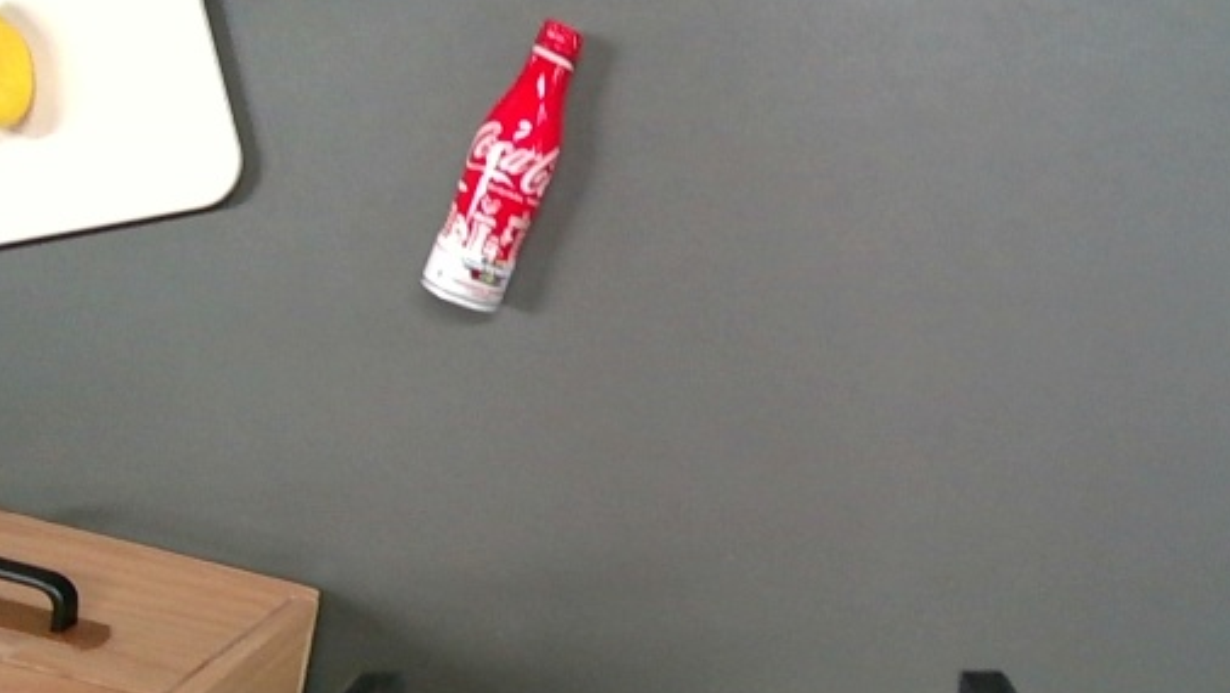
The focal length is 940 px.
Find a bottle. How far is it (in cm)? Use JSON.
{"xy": [511, 159], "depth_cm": 58.1}
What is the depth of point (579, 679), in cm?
69.0
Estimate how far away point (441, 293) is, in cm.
59.5
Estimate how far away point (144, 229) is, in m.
0.64
